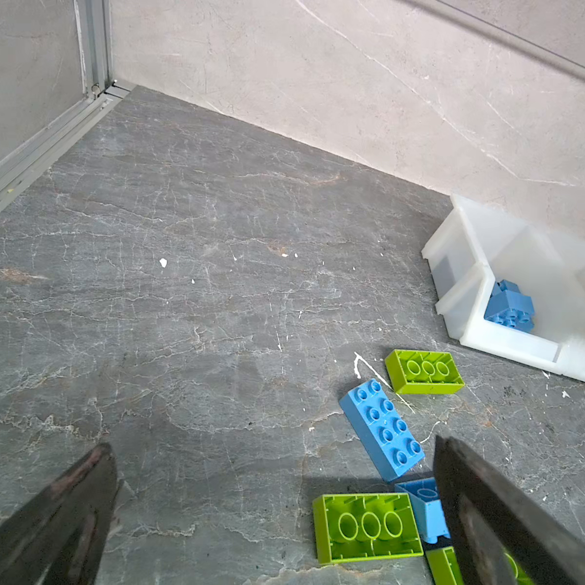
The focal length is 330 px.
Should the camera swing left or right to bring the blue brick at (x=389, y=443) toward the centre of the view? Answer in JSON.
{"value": "right"}

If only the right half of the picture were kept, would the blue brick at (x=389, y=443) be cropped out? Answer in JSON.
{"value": "no"}

